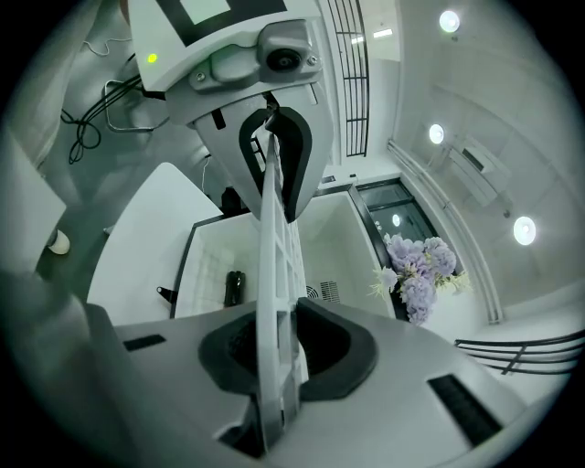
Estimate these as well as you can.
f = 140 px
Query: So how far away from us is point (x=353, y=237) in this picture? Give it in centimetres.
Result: about 28.3 centimetres
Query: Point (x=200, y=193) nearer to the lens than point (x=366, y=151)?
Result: yes
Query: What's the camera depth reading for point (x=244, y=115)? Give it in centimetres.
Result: about 7.2 centimetres
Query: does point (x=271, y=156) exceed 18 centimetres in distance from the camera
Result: no
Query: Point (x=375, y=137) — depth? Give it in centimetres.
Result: about 383.1 centimetres
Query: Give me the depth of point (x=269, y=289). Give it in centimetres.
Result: about 6.4 centimetres
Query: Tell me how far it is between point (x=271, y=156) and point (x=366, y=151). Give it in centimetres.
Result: about 573.1 centimetres
